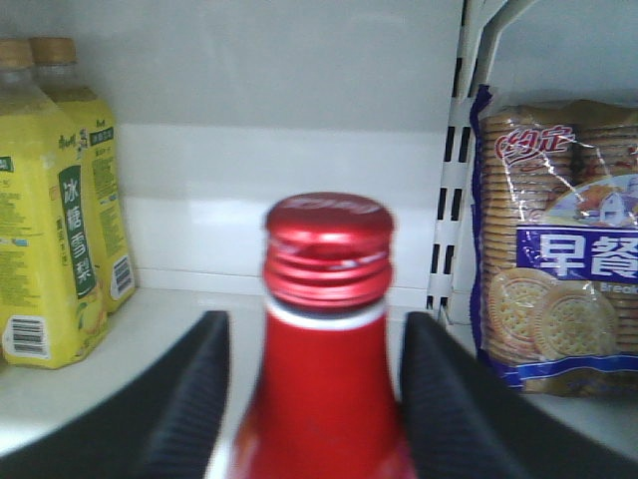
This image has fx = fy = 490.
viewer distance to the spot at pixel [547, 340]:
30.6 centimetres
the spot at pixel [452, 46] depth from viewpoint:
34.8 centimetres
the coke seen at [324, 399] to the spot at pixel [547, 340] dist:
25.4 centimetres
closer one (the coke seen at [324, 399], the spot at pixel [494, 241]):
The coke seen at [324, 399]
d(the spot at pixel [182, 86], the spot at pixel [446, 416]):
35.2 centimetres
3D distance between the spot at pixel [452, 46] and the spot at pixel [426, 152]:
7.8 centimetres
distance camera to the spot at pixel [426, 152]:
38.2 centimetres
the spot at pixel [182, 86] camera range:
38.2 centimetres
